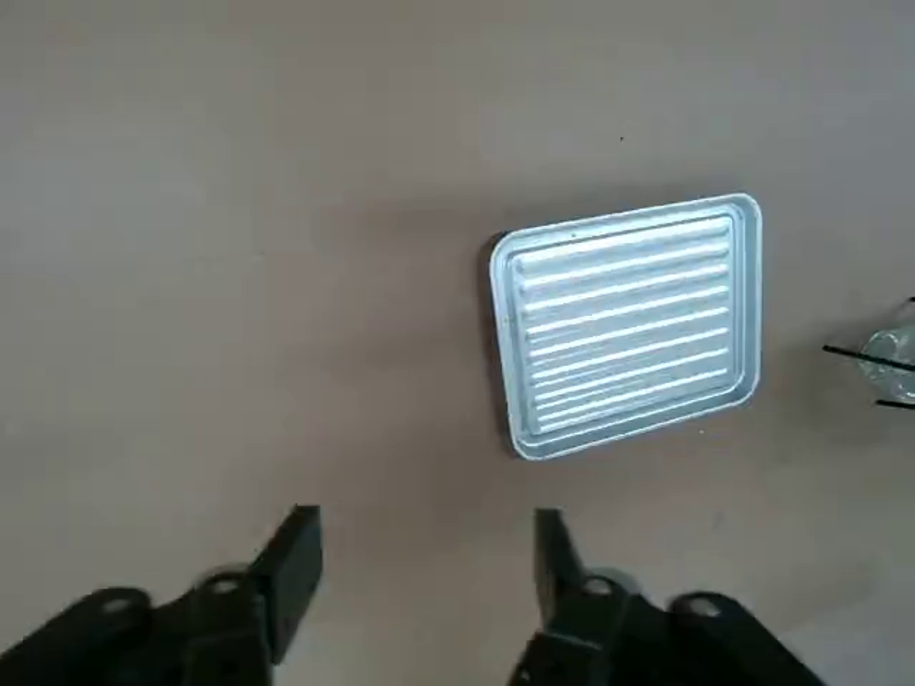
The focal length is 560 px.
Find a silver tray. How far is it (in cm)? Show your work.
Location: (631, 310)
Opposite edges: (617, 215), (653, 428)
Size in pixels = √((653 - 617)² + (428 - 215)²) = 216 px
Physical size ≈ 19.7 cm
Depth = focal length · physical size / size in pixels = 560 · 19.7 / 216 = 51.1 cm
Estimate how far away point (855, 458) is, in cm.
61.4
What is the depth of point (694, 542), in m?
0.576
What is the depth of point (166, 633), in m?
0.099
